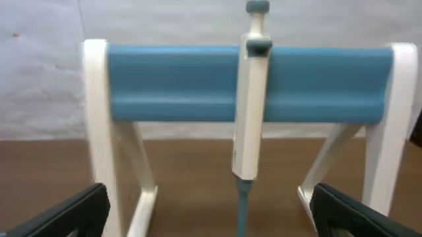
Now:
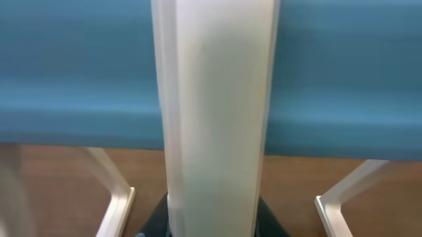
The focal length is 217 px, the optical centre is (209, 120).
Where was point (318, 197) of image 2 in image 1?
[299, 187]
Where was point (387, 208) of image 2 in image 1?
[355, 194]
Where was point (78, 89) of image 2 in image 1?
[162, 91]
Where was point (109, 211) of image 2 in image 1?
[141, 200]
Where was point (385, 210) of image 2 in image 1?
[354, 195]
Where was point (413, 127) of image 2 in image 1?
[319, 104]
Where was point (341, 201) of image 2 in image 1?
[316, 185]
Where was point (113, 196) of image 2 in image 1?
[144, 189]
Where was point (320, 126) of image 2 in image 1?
[276, 105]
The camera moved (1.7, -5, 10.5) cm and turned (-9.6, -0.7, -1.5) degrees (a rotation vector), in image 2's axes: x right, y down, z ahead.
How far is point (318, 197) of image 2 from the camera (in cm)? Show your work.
In image 1: (299, 187)
Lens distortion: small
Corrected for the turn = (299, 187) rotated by (9.6, 0.7, 1.5) degrees = (297, 151)
Shift in y = 151 - 197 = -46 px
Pixels from centre = 151 - 120 = 31 px
Depth = (focal length * move down - pixels from centre * move ahead) / shift = (217 * (-5) - 31 * 10.5) / (-46) = (-1085 - 325.5) / (-46) = -1410.5 / (-46) = 30.7 cm
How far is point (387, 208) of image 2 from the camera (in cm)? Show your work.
In image 1: (355, 194)
Lens distortion: small
Corrected for the turn = (355, 194) rotated by (9.6, 0.7, 1.5) degrees = (351, 159)
Shift in y = 159 - 208 = -49 px
Pixels from centre = 159 - 120 = 39 px
Depth = (focal length * move down - pixels from centre * move ahead) / shift = (217 * (-5) - 39 * 10.5) / (-49) = (-1085 - 409.5) / (-49) = -1494.5 / (-49) = 30.5 cm
